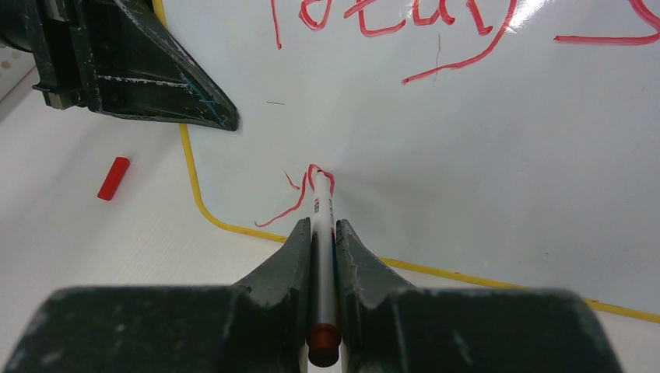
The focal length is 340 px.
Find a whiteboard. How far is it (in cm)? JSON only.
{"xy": [491, 157], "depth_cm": 18.7}
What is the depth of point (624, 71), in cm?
15.0
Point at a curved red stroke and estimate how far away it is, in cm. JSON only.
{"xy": [633, 40], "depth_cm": 14.3}
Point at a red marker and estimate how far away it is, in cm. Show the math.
Pixel: (120, 166)
Endpoints: (103, 199), (124, 158)
Size in the image = sqrt((124 - 103)**2 + (199 - 158)**2) = 46 px
Actual size ~ 4.3 cm
Distance from the camera = focal length * actual size / size in the image = 340 * 4.3 / 46 = 31.8 cm
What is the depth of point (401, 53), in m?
0.172
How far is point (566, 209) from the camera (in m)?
0.191
